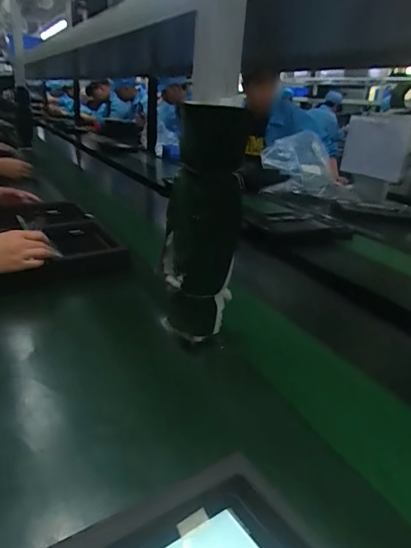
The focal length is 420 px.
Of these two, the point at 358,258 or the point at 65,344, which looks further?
the point at 358,258

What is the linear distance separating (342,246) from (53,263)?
2.446 feet

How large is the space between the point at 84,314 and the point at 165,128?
2314mm

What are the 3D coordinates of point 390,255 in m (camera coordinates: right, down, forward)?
(0.496, -0.050, 1.131)

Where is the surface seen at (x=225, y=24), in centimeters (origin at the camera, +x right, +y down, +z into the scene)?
(2.1, -26.6, 45.2)

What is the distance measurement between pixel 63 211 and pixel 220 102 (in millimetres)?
689

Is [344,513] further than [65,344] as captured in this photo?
No

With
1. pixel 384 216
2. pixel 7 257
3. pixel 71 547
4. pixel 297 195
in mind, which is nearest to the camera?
pixel 71 547

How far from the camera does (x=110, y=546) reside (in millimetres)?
285

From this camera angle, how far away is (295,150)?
5.540ft

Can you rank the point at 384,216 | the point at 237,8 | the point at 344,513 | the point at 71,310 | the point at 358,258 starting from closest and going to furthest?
the point at 344,513, the point at 237,8, the point at 71,310, the point at 358,258, the point at 384,216

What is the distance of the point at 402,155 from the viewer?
1575mm

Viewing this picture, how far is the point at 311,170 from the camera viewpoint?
65.77 inches

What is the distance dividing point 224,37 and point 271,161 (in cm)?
137.5

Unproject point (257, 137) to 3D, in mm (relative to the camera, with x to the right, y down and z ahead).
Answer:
(299, -793, 2454)

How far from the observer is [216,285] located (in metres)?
0.54

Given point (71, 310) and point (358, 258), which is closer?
point (71, 310)

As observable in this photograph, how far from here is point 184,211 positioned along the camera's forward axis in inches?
20.02

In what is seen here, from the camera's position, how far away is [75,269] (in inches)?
28.91

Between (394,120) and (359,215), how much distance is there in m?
0.40

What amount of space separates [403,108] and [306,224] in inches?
29.39

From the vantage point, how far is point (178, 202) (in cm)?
51.3

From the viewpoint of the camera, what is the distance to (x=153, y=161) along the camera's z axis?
2.25 meters
